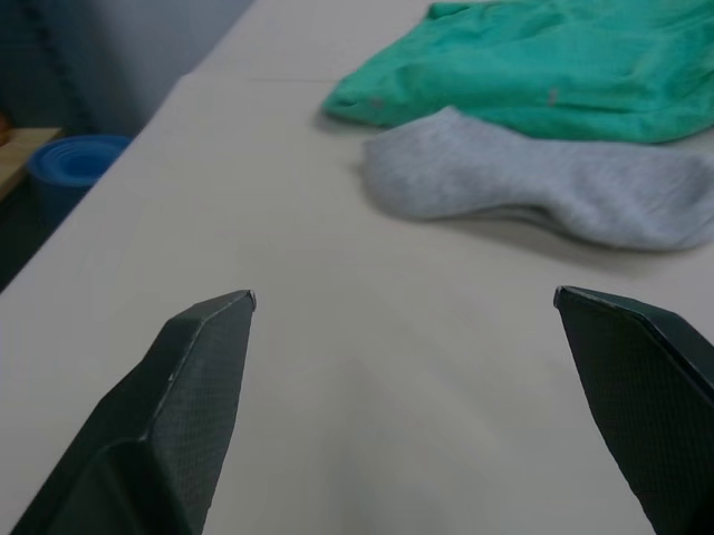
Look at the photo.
- further back: pixel 636,425 or pixel 347,477: Pixel 347,477.
- pixel of the socks: 534,185
- pixel 126,39 depth estimate: 0.85 m.
